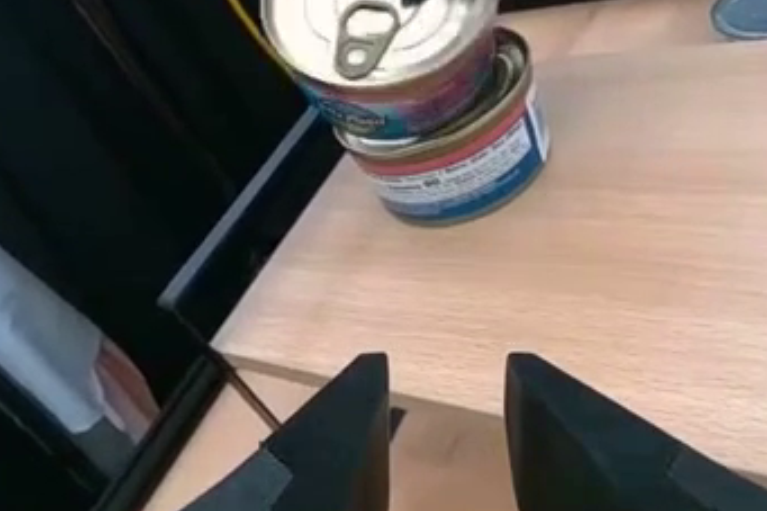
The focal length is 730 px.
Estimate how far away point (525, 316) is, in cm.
26.0
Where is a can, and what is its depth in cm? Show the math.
Location: (390, 59)
Opposite edges: (262, 2), (491, 27)
Apparent size = √((491 - 262)² + (27 - 2)²) = 230 px
Real size ≈ 8.7 cm
Distance from the camera = focal length × real size / apparent size = 730 × 8.7 / 230 = 27.6 cm
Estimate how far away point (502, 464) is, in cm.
39.5
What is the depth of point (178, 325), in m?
0.31
